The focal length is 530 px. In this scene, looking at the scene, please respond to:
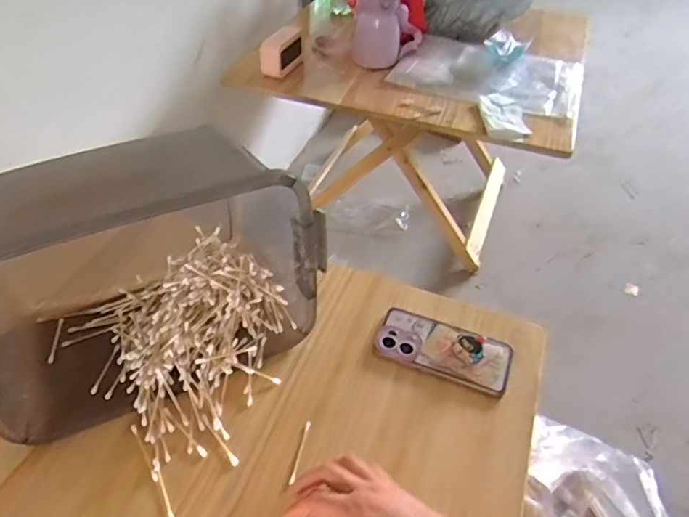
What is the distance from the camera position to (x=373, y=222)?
1.840 m

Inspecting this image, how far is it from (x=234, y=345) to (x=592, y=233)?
1461 millimetres

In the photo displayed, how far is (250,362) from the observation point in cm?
64.2

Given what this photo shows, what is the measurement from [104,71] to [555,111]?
3.029 ft

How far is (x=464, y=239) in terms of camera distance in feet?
5.005

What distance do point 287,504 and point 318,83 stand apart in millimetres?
1027

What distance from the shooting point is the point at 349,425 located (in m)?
0.600

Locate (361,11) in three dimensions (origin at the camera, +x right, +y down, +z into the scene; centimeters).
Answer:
(4.0, -58.9, 127.5)

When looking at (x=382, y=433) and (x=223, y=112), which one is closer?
(x=382, y=433)

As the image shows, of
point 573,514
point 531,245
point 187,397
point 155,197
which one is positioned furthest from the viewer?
point 531,245

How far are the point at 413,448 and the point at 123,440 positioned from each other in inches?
12.46

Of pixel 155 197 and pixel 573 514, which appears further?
pixel 573 514

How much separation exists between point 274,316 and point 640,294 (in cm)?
132.6

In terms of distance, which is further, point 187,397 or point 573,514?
point 573,514

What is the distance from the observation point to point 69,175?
21.99 inches

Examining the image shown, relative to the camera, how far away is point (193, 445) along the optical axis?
1.878 feet

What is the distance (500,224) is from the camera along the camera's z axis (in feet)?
5.680

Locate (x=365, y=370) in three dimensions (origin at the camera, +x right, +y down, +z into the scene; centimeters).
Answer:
(2.5, 13.8, 65.7)

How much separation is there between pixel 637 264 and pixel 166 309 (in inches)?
59.73

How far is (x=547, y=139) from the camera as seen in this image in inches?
42.31

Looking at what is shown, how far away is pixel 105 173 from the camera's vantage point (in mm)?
567

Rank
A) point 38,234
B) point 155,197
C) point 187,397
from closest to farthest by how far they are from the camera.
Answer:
point 38,234
point 155,197
point 187,397

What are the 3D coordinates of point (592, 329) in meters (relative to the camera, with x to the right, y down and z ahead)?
(0.746, 0.214, 1.656)
